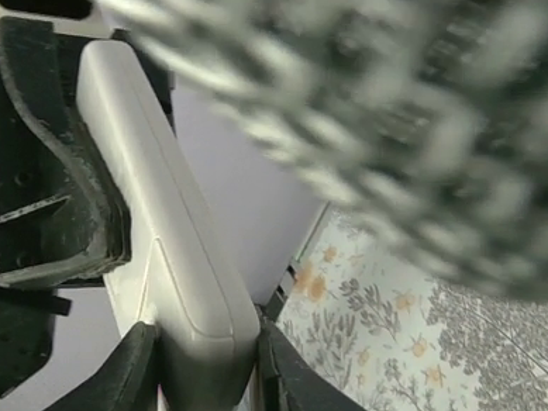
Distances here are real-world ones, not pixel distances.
The point at <361, 256> lies at a distance from the point at <297, 373> of about 49.0 cm.
The point at <23, 294> lies at a distance from the point at <364, 314> of about 33.2 cm.
The point at <281, 238> lies at a distance from the point at <189, 99> of about 21.3 cm.
